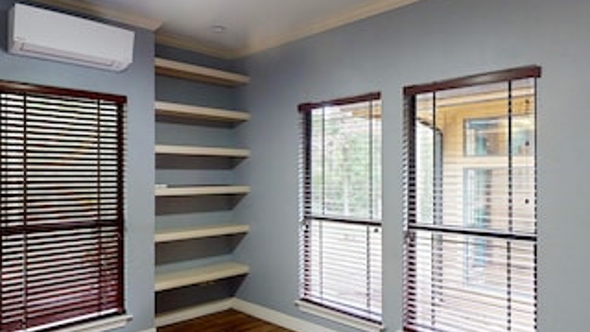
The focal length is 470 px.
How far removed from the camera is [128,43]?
346cm

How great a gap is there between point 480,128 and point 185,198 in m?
2.68

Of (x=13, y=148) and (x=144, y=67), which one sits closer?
(x=13, y=148)

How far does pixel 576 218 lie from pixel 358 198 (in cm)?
154

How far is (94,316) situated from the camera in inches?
137

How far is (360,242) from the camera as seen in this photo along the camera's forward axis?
12.0 ft

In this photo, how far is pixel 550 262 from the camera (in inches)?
102

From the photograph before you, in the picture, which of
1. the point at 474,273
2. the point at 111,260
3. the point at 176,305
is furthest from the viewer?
the point at 176,305

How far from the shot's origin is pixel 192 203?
176 inches

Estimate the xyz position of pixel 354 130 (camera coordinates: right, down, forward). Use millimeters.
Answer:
(466, -278, 3689)

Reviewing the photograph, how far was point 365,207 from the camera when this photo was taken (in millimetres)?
3634

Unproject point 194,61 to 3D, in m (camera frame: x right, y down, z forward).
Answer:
(-0.96, -0.99, 4.53)

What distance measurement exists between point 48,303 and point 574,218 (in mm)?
3335

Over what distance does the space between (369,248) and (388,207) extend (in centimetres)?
40

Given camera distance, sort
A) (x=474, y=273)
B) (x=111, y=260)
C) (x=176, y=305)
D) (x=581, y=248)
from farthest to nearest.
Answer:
(x=176, y=305) > (x=111, y=260) > (x=474, y=273) > (x=581, y=248)

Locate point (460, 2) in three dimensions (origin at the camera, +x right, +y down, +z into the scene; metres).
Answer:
(1.04, -1.02, 2.99)

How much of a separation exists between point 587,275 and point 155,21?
11.2ft

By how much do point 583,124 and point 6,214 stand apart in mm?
3468

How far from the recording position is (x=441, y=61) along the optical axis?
3080 millimetres

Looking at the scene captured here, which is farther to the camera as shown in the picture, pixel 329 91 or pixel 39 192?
pixel 329 91

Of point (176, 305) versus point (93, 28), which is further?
point (176, 305)

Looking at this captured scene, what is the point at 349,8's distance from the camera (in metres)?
3.53

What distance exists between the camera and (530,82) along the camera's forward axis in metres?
2.70
